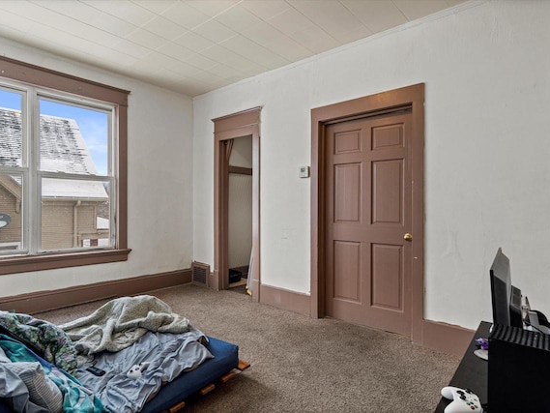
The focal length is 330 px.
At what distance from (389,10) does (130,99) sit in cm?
332

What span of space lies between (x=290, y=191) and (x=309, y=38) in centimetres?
163

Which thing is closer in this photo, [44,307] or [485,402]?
[485,402]

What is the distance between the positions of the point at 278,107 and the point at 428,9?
1.82 meters

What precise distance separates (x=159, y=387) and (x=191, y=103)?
424 centimetres

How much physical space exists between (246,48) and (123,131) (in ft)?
6.56

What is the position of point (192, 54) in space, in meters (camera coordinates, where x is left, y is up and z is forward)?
(0.91, 1.68, 3.67)

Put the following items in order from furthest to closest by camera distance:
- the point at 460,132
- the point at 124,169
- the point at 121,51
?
the point at 124,169 > the point at 121,51 > the point at 460,132

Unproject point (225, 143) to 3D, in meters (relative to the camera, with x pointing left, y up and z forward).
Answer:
(0.72, 0.92, 4.84)

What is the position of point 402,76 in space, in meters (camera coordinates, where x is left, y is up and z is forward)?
(-1.17, 1.19, 3.05)

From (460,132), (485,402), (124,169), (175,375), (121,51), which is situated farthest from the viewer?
(124,169)

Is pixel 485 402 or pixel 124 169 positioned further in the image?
pixel 124 169

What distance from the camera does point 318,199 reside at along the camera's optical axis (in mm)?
3629

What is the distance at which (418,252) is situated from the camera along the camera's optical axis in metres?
2.94

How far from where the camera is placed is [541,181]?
239 cm

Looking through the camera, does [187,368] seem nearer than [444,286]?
Yes

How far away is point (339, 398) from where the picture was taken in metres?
2.11

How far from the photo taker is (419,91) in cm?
294

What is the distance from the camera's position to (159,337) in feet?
7.54

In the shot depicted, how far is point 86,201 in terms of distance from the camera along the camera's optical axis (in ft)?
13.4

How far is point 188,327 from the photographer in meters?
2.42

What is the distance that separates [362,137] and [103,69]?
3.27 m

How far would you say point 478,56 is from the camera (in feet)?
8.66
